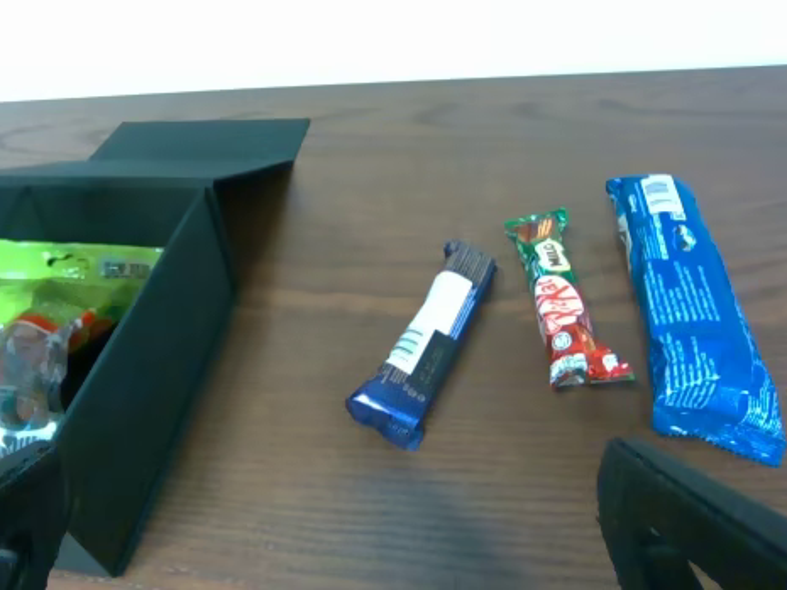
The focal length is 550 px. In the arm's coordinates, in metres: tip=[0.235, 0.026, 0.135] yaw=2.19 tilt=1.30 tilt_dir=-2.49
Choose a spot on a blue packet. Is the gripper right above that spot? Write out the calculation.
Blue packet: at (718, 401)
Where the gripper would land: below the image
Error right in the image ≈ 0.154 m
Error up in the image ≈ 0.093 m
Image right, in the arm's axes = (cos(yaw), sin(yaw)) = (cos(2.19), sin(2.19)) = (-0.580, 0.814)
Image up, in the arm's axes = (-sin(yaw), cos(yaw)) = (-0.814, -0.580)
Move = error right × image right + error up × image up = 0.154 × (-0.580, 0.814) + 0.093 × (-0.814, -0.580) = (-0.165, 0.071) m
Target = tip + move = (0.235, 0.026) + (-0.165, 0.071) = (0.070, 0.097) m
Length of the move = √((-0.165)² + 0.071²) = 0.180 m
Lined up (within 0.02 m)? 0.180 ≥ 0.02, so no
